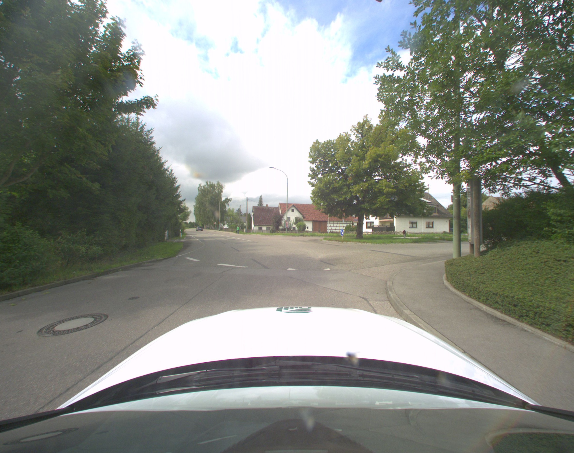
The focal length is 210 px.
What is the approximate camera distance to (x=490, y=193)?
552 cm

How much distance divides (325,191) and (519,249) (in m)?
15.0

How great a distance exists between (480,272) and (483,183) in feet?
8.67

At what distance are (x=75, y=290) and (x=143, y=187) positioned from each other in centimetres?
797

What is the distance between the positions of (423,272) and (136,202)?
485 inches

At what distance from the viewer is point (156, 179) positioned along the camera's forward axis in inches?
569

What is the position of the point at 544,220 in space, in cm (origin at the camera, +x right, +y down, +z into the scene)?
(420, -7, 356)

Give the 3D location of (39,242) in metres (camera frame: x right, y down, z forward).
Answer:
(-6.79, 0.47, 5.80)

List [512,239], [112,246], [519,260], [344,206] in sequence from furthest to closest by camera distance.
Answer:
1. [344,206]
2. [112,246]
3. [512,239]
4. [519,260]

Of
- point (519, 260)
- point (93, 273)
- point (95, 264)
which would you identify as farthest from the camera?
point (95, 264)

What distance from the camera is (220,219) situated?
258 ft

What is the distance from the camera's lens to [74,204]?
8661mm

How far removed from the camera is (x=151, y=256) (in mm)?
12029

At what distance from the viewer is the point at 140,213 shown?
11.0 m

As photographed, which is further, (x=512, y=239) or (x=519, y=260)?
(x=512, y=239)

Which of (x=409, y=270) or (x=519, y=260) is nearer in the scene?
(x=519, y=260)

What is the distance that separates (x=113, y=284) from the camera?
19.3ft

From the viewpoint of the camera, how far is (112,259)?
9.19 meters

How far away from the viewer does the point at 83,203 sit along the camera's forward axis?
8.27 m

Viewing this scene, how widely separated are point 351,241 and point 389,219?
24837mm

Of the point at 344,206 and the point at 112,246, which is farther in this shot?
the point at 344,206

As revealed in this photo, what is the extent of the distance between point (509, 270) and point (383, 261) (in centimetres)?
522

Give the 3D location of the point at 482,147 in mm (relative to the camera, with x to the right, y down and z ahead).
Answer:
(3319, -1331, 3721)
